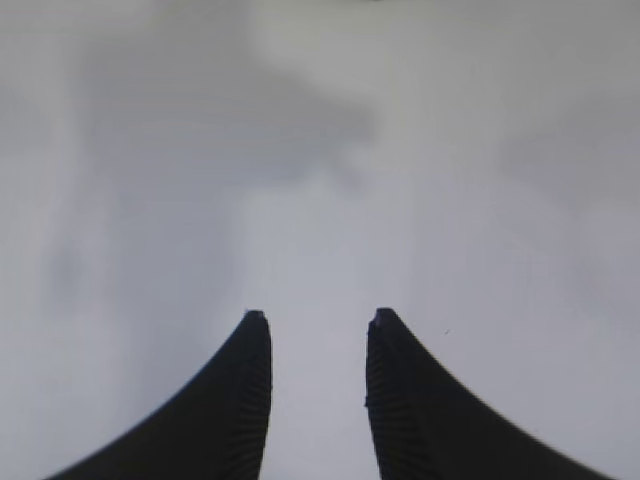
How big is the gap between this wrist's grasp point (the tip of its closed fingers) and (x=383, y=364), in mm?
28

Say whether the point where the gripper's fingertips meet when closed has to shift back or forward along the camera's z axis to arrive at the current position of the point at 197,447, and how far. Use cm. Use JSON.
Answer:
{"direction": "back", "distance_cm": 5.5}

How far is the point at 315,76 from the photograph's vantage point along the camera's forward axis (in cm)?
29.1

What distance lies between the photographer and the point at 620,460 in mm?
312

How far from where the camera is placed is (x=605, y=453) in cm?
31.1

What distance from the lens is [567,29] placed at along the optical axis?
11.88 inches

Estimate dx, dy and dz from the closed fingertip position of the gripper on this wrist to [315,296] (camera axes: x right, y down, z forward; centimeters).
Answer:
(-0.3, 2.0, 17.3)

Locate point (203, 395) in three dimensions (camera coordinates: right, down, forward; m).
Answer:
(-0.019, 0.028, 0.080)

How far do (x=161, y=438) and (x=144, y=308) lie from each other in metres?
0.234

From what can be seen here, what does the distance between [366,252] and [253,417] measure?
208 millimetres

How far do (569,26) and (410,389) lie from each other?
298 millimetres

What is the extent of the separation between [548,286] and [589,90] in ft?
0.404

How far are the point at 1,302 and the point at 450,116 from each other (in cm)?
28.2

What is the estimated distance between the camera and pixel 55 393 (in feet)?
0.933

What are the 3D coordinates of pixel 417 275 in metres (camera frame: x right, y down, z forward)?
(0.058, 0.033, 0.299)

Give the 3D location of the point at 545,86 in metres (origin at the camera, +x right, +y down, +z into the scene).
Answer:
(0.136, -0.082, 0.302)

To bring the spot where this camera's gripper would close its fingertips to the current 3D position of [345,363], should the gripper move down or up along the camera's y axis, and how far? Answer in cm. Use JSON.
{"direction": "down", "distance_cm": 6.0}

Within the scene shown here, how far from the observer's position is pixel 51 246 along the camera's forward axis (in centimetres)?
28.2

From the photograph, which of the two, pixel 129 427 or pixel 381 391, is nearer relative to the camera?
pixel 381 391

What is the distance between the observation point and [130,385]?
28.8 cm

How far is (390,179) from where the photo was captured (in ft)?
0.971

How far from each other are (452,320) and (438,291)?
2.0 cm

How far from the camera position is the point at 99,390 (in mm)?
286

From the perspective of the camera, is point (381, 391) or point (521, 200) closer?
point (381, 391)
